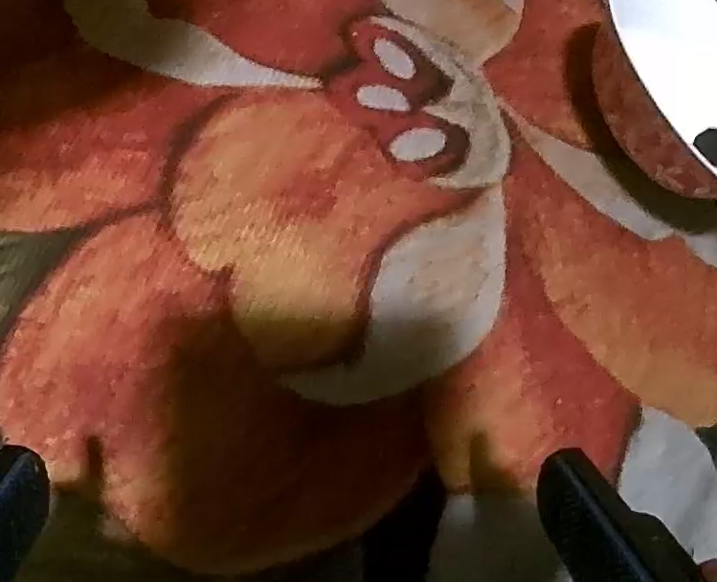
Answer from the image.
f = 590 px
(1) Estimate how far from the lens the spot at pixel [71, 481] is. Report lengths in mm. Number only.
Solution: 135
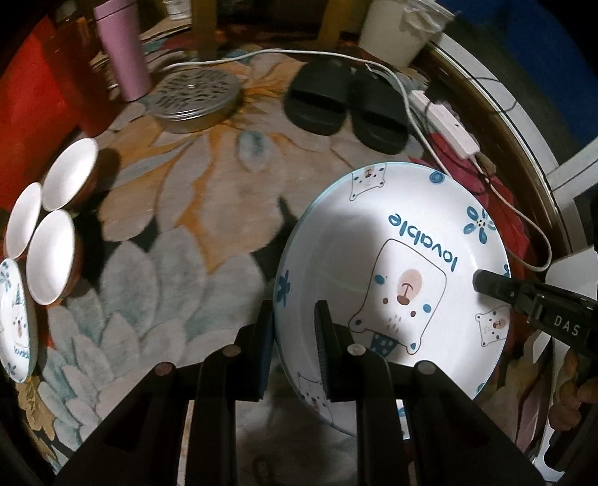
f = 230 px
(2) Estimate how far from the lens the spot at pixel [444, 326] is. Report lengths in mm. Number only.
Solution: 144
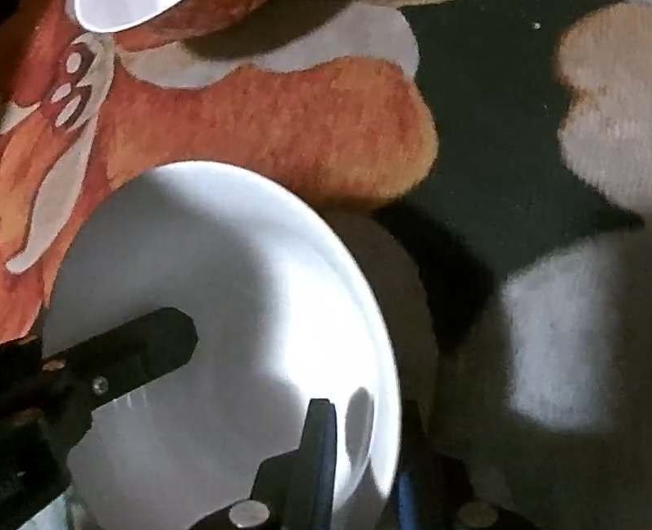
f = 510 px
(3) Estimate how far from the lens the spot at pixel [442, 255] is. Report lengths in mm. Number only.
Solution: 145
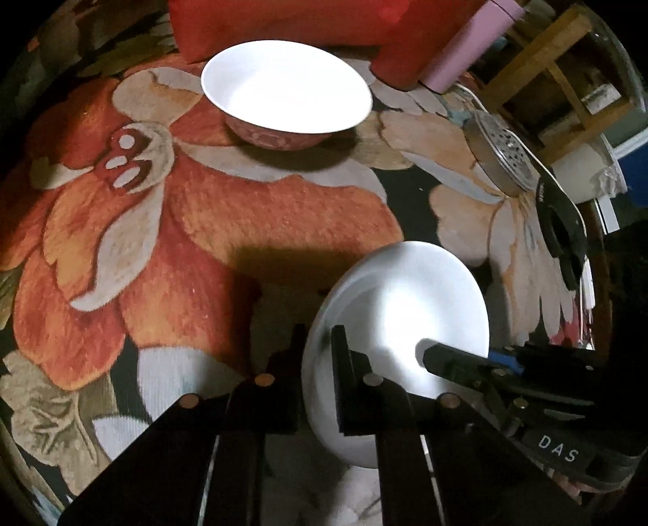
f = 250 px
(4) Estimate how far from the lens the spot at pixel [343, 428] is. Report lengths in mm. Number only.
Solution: 64
